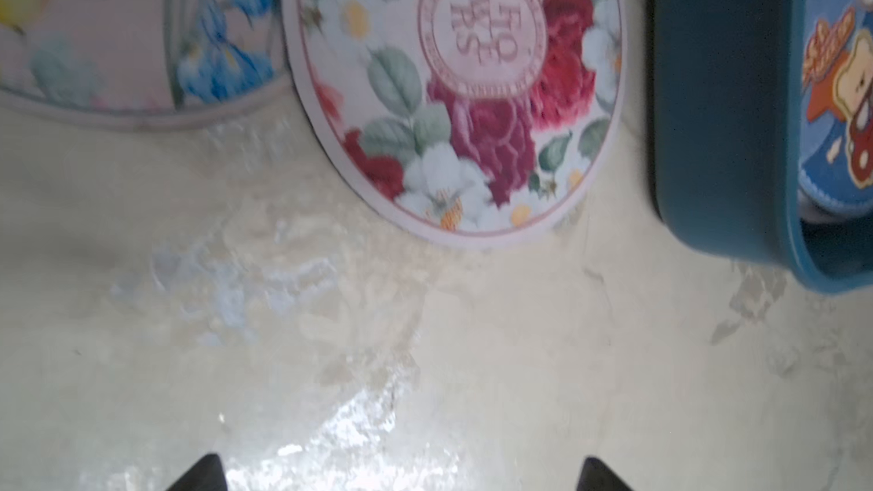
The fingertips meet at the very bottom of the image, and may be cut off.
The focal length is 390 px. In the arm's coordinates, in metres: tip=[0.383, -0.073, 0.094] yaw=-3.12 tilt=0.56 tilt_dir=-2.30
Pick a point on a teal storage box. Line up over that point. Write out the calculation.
Teal storage box: at (779, 106)
Where the gripper would land: (348, 374)
Gap right in the image ≈ 0.150 m
Gap up in the image ≈ 0.101 m
Image right, in the arm's axes = (cos(yaw), sin(yaw)) = (cos(-3.12), sin(-3.12)) = (-1.000, -0.022)
Image up, in the arm's axes = (-sin(yaw), cos(yaw)) = (0.022, -1.000)
Move = gap right * image right + gap up * image up = 0.150 * (-1.000, -0.022) + 0.101 * (0.022, -1.000) = (-0.148, -0.104) m
New position = tip + move = (0.383, -0.073) + (-0.148, -0.104) = (0.235, -0.177) m
Length of the move = sqrt((-0.148)^2 + (-0.104)^2) = 0.181 m
Lined up before moving (within 0.02 m)? 0.181 >= 0.02, so no
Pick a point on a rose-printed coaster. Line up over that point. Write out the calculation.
Rose-printed coaster: at (455, 29)
Where the gripper would land: (348, 374)
Gap right in the image ≈ 0.046 m
Gap up in the image ≈ 0.137 m
Image right, in the arm's axes = (cos(yaw), sin(yaw)) = (cos(-3.12), sin(-3.12)) = (-1.000, -0.022)
Image up, in the arm's axes = (-sin(yaw), cos(yaw)) = (0.022, -1.000)
Move = gap right * image right + gap up * image up = 0.046 * (-1.000, -0.022) + 0.137 * (0.022, -1.000) = (-0.043, -0.138) m
New position = tip + move = (0.383, -0.073) + (-0.043, -0.138) = (0.340, -0.211) m
Length of the move = sqrt((-0.043)^2 + (-0.138)^2) = 0.145 m
Lined up before moving (within 0.02 m)? 0.145 >= 0.02, so no
